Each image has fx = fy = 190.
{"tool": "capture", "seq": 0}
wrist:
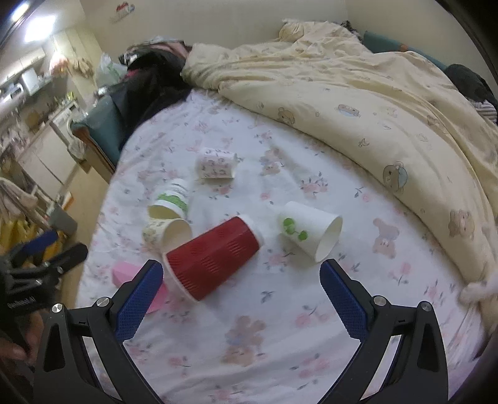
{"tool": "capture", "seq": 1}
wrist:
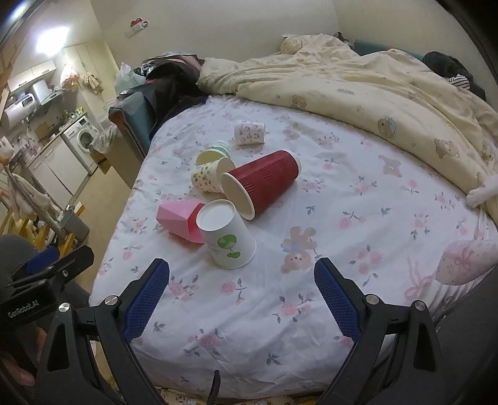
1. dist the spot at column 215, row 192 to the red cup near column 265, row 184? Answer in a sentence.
My estimate is 114 mm.
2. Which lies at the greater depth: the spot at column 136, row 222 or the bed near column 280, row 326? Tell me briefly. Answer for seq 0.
Probably the spot at column 136, row 222.
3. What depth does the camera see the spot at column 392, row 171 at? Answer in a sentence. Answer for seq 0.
The spot at column 392, row 171 sits about 246 mm away.
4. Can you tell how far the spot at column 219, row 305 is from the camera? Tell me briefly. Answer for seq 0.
Around 258 mm.
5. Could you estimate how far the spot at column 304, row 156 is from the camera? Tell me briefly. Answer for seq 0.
Estimated at 374 mm.
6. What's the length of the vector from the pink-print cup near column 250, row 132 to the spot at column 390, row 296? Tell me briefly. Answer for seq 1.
Approximately 436 mm.
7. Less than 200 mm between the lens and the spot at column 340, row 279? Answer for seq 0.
Yes.
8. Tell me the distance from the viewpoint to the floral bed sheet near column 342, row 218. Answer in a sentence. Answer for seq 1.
I'd say 272 mm.
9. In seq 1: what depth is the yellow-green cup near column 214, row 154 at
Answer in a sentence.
That's 375 mm.
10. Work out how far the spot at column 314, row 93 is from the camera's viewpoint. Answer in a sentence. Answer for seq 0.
It's roughly 386 mm from the lens.
